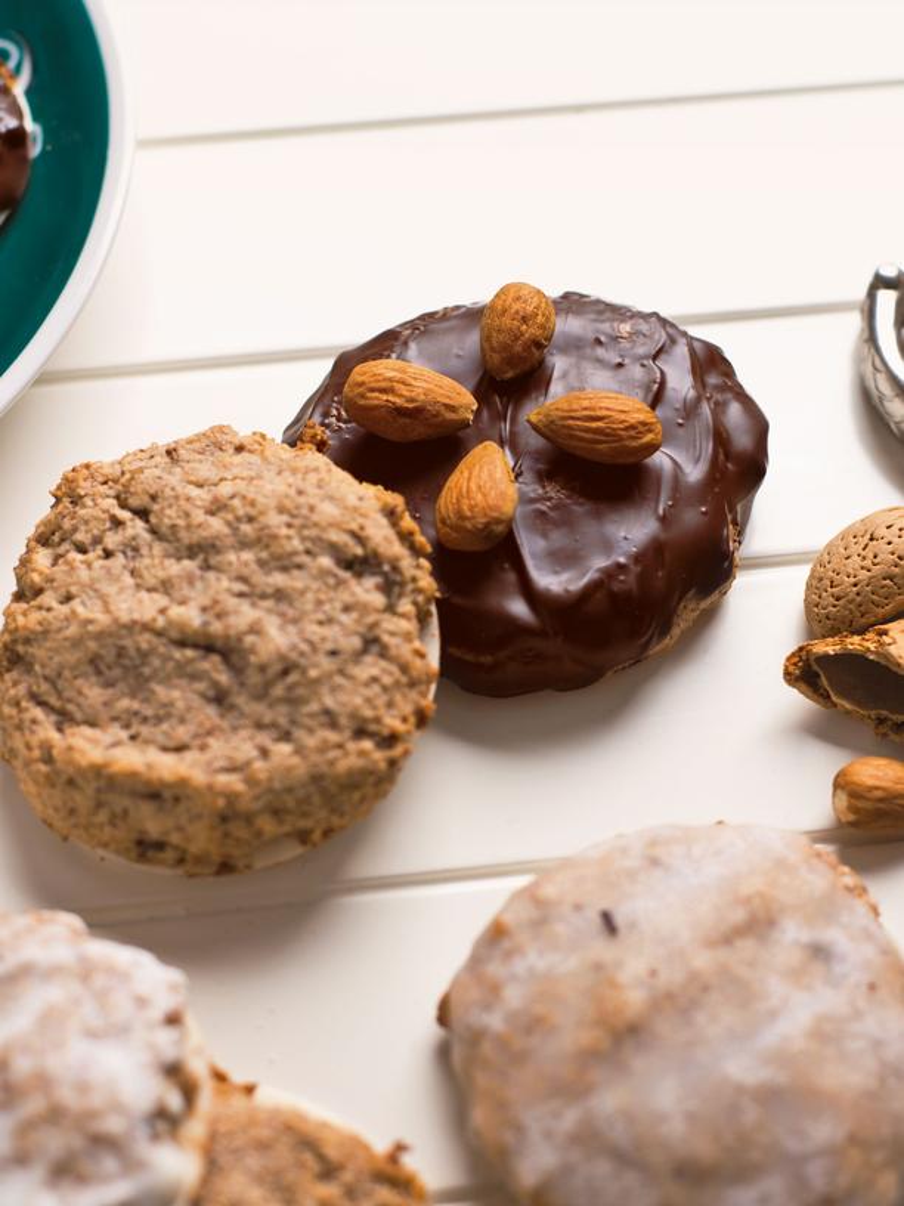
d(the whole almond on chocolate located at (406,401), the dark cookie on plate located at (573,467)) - 30 millimetres
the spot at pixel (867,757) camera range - 356 millimetres
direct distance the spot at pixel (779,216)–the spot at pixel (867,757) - 112 millimetres
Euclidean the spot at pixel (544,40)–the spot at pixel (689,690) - 140 millimetres
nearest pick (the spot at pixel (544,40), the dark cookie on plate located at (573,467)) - the dark cookie on plate located at (573,467)
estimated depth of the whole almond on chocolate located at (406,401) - 354 millimetres
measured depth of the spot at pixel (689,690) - 367 millimetres
